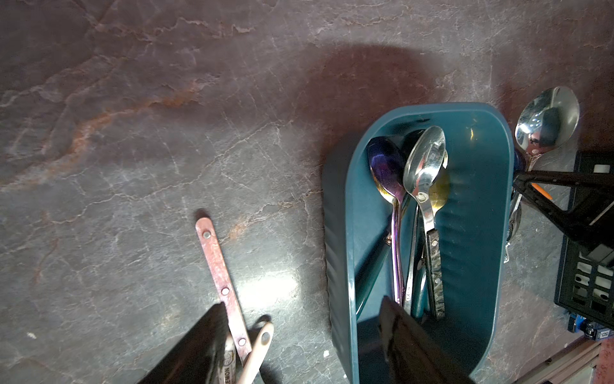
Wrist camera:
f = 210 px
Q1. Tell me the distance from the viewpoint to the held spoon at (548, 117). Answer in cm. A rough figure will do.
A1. 25cm

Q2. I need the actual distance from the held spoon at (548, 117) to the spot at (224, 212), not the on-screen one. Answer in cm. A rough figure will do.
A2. 37cm

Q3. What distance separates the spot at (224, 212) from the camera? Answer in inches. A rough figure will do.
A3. 7in

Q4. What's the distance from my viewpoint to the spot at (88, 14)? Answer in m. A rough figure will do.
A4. 0.13m

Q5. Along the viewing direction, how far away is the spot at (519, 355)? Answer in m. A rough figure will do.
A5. 0.38m

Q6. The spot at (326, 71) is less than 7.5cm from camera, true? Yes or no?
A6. no

